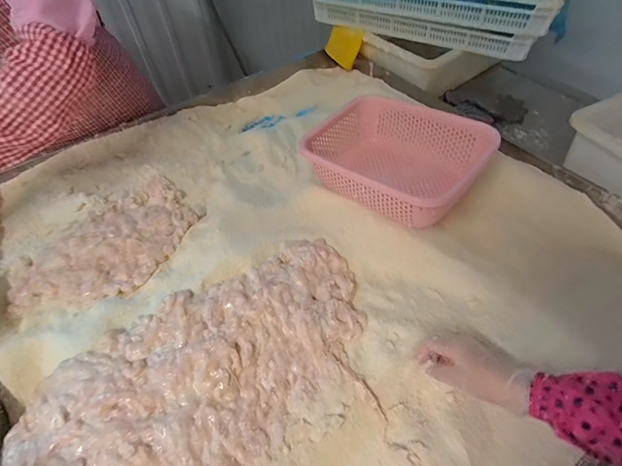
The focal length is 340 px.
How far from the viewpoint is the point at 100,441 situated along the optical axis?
417mm

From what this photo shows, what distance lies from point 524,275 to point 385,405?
14.39 inches

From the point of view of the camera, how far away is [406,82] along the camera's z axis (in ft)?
3.020

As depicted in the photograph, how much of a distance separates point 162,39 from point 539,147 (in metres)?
1.466

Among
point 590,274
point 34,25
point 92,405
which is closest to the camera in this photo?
point 92,405

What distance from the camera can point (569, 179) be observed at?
0.683m

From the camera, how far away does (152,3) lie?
1340 mm

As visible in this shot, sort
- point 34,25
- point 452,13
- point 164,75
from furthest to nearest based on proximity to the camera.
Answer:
1. point 164,75
2. point 452,13
3. point 34,25

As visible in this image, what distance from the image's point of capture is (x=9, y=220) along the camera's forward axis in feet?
2.237

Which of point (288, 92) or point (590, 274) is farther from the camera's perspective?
point (288, 92)

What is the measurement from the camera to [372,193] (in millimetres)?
607

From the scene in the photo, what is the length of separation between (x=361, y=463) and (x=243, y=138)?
2.469ft

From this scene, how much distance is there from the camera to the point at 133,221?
65.8cm

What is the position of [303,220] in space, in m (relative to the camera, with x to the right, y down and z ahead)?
(-0.014, -0.025, 0.674)

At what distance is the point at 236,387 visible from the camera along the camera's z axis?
0.469 m

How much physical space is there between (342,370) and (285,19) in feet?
7.432

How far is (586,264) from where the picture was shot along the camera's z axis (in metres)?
0.625

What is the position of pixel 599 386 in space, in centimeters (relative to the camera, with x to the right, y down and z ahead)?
(29.4, 15.7, 34.7)

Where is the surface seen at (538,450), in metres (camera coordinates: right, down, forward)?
(0.278, 0.266, 0.418)

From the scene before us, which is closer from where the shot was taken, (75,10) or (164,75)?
(75,10)

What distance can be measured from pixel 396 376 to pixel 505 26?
0.807 metres

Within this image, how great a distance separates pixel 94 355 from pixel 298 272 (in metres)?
0.319

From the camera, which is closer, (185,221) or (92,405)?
(92,405)
